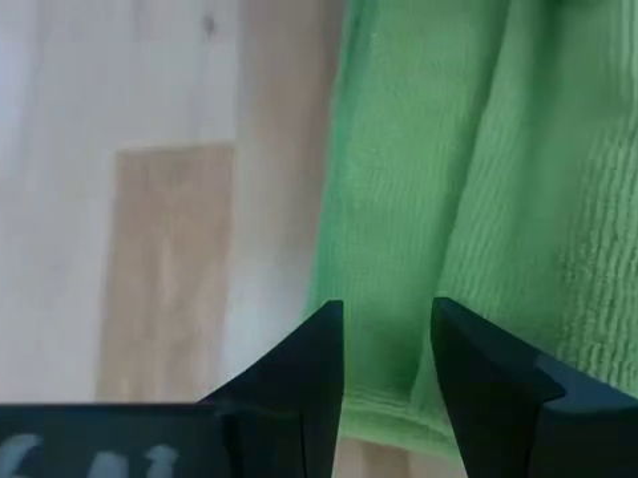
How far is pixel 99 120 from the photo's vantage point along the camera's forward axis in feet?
0.540

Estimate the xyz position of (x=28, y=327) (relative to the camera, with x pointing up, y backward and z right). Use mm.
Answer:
(-30, -153, -100)

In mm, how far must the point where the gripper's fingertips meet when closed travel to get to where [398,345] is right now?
10

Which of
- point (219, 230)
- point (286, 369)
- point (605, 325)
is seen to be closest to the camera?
point (286, 369)

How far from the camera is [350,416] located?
11.5 cm

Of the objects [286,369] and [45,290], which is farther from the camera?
[45,290]

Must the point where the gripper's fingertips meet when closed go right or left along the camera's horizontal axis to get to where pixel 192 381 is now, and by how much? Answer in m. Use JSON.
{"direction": "left", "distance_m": 0.056}

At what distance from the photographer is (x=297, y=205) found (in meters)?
0.142

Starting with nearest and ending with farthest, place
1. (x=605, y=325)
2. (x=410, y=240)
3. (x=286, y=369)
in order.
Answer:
(x=286, y=369) → (x=605, y=325) → (x=410, y=240)

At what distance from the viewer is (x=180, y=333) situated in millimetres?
141

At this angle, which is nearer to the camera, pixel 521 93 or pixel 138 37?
pixel 521 93

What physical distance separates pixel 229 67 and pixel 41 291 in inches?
4.05

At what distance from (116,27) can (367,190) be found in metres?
0.127

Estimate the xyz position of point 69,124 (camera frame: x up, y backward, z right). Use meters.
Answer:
(0.043, -0.167, -0.093)

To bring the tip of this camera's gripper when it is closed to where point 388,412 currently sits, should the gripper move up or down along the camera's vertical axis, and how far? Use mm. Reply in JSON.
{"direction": "down", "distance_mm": 25}

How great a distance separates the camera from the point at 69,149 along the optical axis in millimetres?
165

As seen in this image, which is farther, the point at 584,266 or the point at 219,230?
the point at 219,230

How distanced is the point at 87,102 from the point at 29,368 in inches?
3.83

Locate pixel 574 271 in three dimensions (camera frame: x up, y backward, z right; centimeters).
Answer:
(-0.8, -9.8, 6.1)

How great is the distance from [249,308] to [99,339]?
5.3cm

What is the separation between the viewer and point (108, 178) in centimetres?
15.9

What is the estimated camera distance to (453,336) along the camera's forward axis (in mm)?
86

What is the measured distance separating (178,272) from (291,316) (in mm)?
42

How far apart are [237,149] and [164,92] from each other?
3.8 centimetres

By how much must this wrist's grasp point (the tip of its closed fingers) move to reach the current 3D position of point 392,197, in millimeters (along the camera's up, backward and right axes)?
(32, -10, 4)

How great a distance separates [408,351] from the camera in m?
0.111

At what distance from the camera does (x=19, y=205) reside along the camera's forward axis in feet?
0.539
